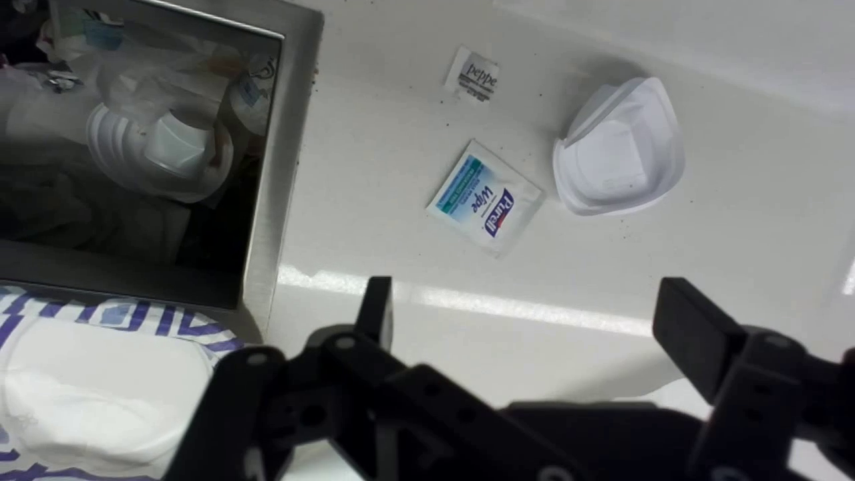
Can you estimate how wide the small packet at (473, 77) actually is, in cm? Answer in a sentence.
The small packet at (473, 77) has a width of 3.0 centimetres.
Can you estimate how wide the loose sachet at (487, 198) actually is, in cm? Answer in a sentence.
The loose sachet at (487, 198) has a width of 6.1 centimetres.
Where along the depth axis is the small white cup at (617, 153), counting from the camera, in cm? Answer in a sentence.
The small white cup at (617, 153) sits 29.8 centimetres from the camera.
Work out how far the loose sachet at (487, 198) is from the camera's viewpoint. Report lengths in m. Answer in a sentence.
The camera is separated from the loose sachet at (487, 198) by 0.302 metres.
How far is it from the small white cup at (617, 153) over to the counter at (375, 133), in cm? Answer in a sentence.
The counter at (375, 133) lies at a distance from the small white cup at (617, 153) of about 14.7 centimetres.
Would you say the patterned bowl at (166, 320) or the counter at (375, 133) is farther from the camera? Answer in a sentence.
Of the patterned bowl at (166, 320) and the counter at (375, 133), the one sitting further away is the counter.
